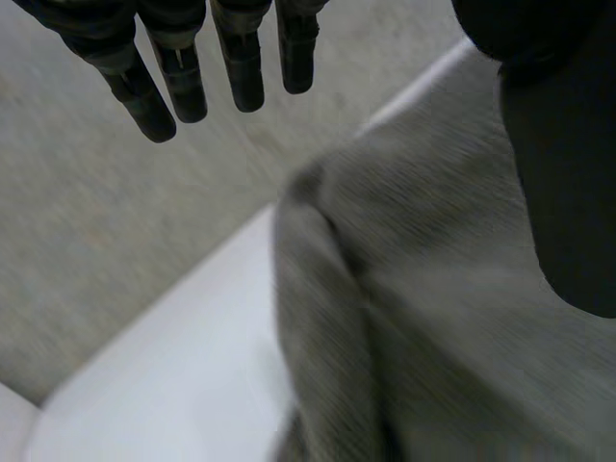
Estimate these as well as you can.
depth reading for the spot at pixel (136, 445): 15 inches
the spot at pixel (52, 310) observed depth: 24 inches
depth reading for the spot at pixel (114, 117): 24 inches
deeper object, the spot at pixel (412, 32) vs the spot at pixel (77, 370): The spot at pixel (412, 32)
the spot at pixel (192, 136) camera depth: 26 inches
